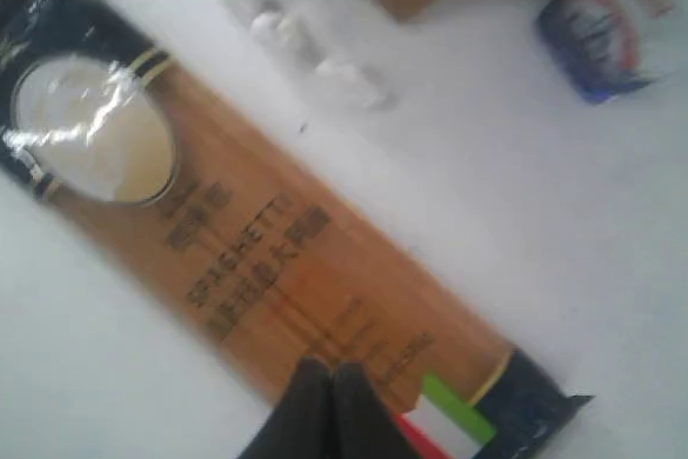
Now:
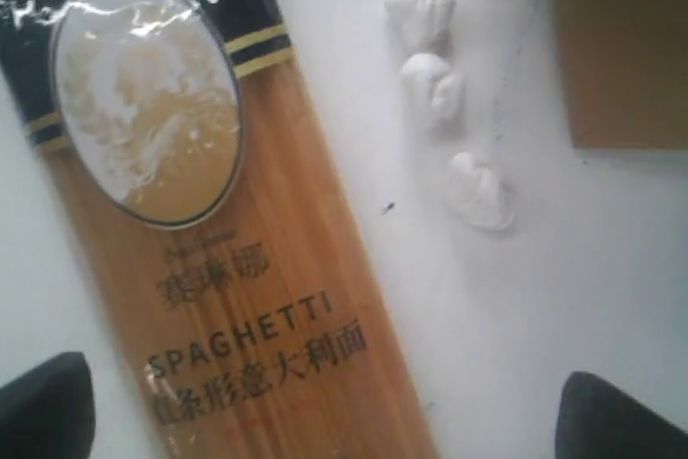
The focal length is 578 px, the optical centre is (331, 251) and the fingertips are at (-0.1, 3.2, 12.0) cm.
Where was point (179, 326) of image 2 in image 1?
[193, 263]
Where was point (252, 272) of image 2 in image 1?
[223, 202]
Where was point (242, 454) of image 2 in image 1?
[283, 330]
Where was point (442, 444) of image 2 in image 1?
[437, 272]
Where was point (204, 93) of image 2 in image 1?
[127, 108]
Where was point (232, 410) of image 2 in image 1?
[260, 302]
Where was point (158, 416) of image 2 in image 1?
[216, 334]
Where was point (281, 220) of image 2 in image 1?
[225, 161]
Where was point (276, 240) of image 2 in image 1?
[229, 175]
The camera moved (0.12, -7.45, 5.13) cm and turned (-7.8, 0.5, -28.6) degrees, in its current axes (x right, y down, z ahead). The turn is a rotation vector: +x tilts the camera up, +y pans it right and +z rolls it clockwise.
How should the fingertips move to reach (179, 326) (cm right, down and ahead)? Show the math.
In image 1: (193, 263)
Lens distortion: small
Corrected for the turn = (193, 263) rotated by (7.8, -0.5, 28.6) degrees = (217, 117)
Shift in y = 117 - 326 = -209 px
Pixels from centre = 117 - 251 = -134 px
Depth = (focal length * move down - pixels from centre * move ahead) / shift = (578 * (-7.45) - (-134) * 5.13) / (-209) = (-4306.1 - (-687.42)) / (-209) = -3618.68 / (-209) = 17.3 cm
Right of the camera = (x - centre x) * depth / focal length = (179 - 331) * 17.3 / 578 = -4.5 cm
Down from the camera = (y - centre y) * depth / focal length = (326 - 251) * 17.3 / 578 = 2.2 cm
From the fingertips = (right, down, depth) - fingertips = (-4.5, 2.2, 17.3) - (-0.1, 3.2, 12.0) = (-4.4, -1.0, 5.3) cm
Would closing now pinch that exact spot? no
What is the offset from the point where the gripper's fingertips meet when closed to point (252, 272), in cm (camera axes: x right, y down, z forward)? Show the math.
In image 1: (223, 202)
Lens distortion: small
Corrected for the turn = (223, 202) rotated by (7.8, -0.5, 28.6) degrees = (272, 76)
Shift in y = 76 - 272 = -196 px
Pixels from centre = 76 - 251 = -175 px
Depth = (focal length * move down - pixels from centre * move ahead) / shift = (578 * (-7.45) - (-175) * 5.13) / (-196) = (-4306.1 - (-897.75)) / (-196) = -3408.35 / (-196) = 17.4 cm
Right of the camera = (x - centre x) * depth / focal length = (252 - 331) * 17.4 / 578 = -2.4 cm
Down from the camera = (y - centre y) * depth / focal length = (272 - 251) * 17.4 / 578 = 0.6 cm
From the fingertips = (right, down, depth) - fingertips = (-2.4, 0.6, 17.4) - (-0.1, 3.2, 12.0) = (-2.3, -2.6, 5.4) cm
Would closing now pinch that exact spot? no
